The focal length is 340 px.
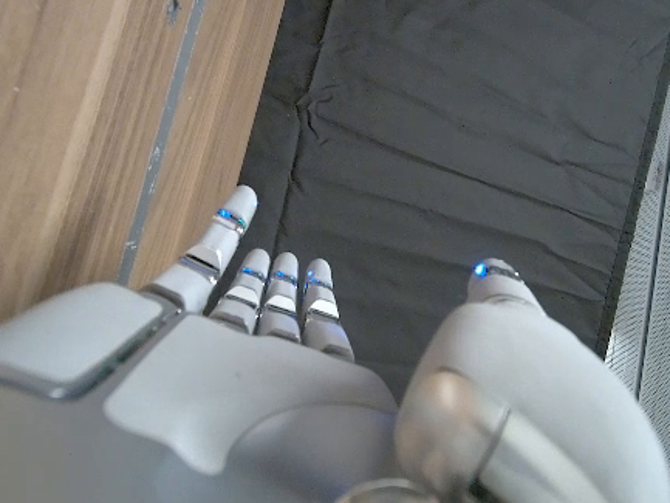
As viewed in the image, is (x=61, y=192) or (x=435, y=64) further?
(x=435, y=64)

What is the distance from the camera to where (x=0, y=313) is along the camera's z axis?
14.9cm

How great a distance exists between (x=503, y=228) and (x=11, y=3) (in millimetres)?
753

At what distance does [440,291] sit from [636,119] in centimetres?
59.2

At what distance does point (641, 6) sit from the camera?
2.467 feet

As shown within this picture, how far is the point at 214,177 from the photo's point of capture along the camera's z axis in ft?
1.29

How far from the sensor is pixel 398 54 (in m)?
0.67

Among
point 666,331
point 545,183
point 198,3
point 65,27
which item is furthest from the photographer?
point 666,331

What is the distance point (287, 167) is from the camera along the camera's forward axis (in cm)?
61.6

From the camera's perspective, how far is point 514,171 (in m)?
0.72

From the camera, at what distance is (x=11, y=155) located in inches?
5.34

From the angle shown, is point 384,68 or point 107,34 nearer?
point 107,34

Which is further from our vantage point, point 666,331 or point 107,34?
point 666,331

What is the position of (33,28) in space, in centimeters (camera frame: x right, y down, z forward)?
(-11.2, -7.6, 13.2)

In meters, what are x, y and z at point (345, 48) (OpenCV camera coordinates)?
(0.021, -0.354, 0.648)

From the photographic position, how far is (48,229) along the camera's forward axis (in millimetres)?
164

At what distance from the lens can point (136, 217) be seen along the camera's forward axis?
0.24 metres

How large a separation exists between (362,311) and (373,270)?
0.08m

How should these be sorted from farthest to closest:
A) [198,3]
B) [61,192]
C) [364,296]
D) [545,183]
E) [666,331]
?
[666,331]
[545,183]
[364,296]
[198,3]
[61,192]

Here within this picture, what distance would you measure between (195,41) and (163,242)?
0.15 metres

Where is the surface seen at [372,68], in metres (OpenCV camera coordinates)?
(0.073, -0.326, 0.661)

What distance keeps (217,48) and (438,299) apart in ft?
1.81

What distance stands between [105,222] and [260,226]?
1.297ft
